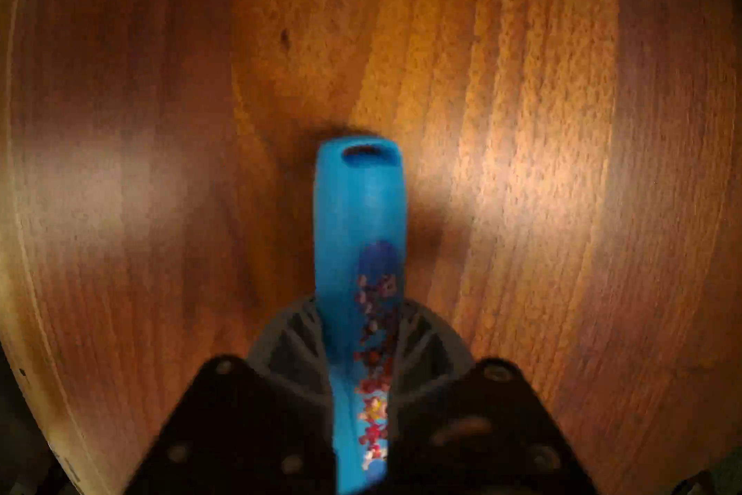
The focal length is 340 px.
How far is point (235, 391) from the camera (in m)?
0.068
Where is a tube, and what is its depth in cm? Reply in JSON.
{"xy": [359, 215], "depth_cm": 8.4}
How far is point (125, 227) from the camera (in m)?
0.114
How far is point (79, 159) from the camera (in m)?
0.108
